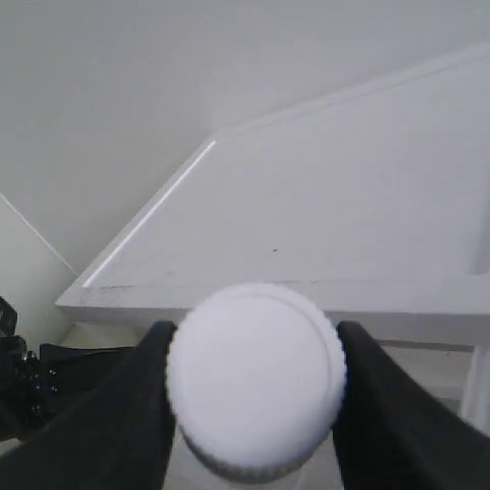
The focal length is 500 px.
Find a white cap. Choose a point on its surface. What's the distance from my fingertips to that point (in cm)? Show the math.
Where the fingertips would meet: at (257, 355), depth ≈ 12.0 cm
White cap: at (255, 378), depth ≈ 9.6 cm
Ahead = object depth - fingertip depth = 9.6 - 12.0 = -2.4 cm
Right of the fingertips ≈ 0.0 cm
Down from the fingertips ≈ -0.2 cm
Distance = √(ahead² + right² + down²) = √((-2.4)² + 0.0² + (-0.2)²) = 2.4 cm
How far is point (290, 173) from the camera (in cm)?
36.4
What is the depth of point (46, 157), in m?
0.719
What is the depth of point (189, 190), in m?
0.460
